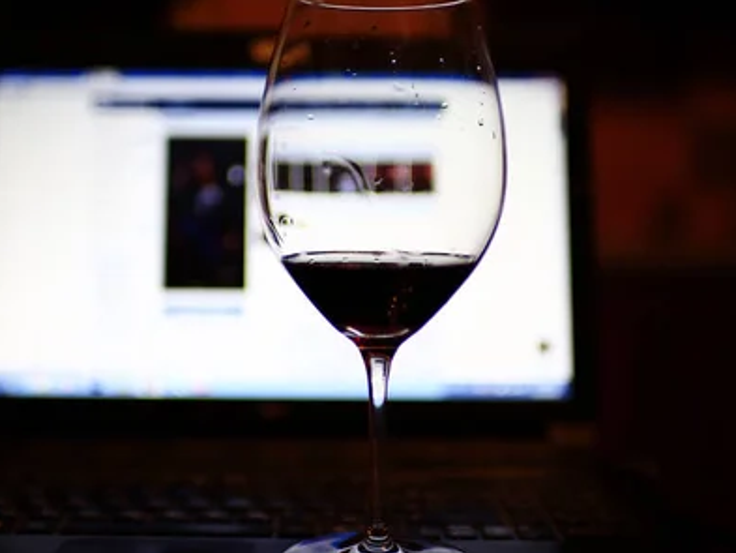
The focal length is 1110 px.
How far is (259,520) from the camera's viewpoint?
0.56 metres

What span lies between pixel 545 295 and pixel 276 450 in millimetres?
208

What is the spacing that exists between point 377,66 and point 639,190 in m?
3.02

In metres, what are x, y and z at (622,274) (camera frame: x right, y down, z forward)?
(0.50, 0.00, 2.22)

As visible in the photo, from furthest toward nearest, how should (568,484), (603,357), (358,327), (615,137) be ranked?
(615,137) → (603,357) → (568,484) → (358,327)

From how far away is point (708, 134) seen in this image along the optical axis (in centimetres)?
332

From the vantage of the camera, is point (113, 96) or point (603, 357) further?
point (603, 357)

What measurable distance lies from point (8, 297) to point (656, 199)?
284 cm

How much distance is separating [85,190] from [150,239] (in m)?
0.06

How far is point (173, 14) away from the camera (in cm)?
300

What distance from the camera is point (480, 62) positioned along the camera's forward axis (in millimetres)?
498

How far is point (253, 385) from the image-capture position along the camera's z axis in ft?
2.45

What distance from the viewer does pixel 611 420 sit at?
2086mm

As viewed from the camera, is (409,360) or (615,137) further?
(615,137)

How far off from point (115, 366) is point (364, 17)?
1.13 ft

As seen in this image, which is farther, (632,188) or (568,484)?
(632,188)

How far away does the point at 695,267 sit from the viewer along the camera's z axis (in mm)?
2227

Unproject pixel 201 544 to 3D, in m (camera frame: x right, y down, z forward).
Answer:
(-0.08, 0.13, 0.52)

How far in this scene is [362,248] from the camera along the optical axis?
50cm

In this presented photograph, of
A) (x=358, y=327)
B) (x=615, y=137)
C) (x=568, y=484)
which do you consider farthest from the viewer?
(x=615, y=137)

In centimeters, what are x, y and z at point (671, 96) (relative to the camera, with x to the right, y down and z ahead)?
(90, -53, 335)

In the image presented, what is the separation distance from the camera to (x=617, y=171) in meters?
3.40

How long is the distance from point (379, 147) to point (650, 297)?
1.80 m
